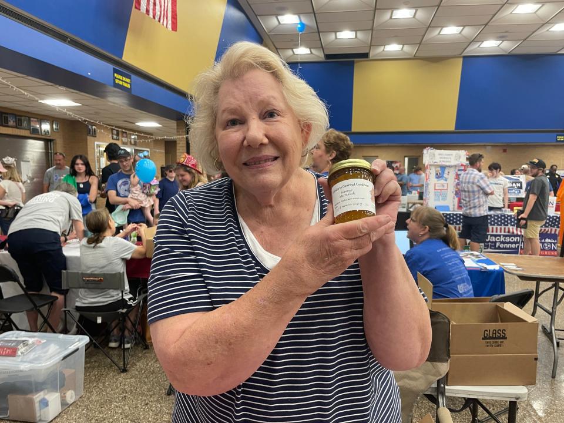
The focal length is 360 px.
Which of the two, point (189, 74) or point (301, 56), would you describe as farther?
point (301, 56)

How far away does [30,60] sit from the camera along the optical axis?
3430mm

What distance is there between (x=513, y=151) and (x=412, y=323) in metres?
13.5

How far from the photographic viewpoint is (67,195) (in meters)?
3.42

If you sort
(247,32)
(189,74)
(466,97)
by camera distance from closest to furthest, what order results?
(189,74)
(247,32)
(466,97)

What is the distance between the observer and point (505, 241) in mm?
6488

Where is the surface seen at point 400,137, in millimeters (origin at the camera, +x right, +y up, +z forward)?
(3908, 2454, 11773)

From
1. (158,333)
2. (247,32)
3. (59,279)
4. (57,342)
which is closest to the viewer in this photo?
(158,333)

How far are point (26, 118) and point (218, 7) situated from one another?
6195mm

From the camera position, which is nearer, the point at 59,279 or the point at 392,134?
the point at 59,279

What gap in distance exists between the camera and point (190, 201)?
902mm

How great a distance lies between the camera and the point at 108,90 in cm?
466

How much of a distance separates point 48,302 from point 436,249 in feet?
10.2

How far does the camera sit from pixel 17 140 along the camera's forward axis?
364 inches

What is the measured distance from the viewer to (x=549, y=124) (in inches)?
444

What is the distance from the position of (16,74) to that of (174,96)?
2.42 meters

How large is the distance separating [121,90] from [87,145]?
737 centimetres

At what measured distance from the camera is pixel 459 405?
8.27 ft

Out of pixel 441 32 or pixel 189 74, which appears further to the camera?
pixel 441 32

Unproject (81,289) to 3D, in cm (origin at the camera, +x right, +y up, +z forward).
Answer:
(-167, -65, 297)

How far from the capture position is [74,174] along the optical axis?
5074mm

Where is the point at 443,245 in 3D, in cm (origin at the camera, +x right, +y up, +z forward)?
(118, -25, 259)

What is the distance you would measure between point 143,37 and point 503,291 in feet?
17.2
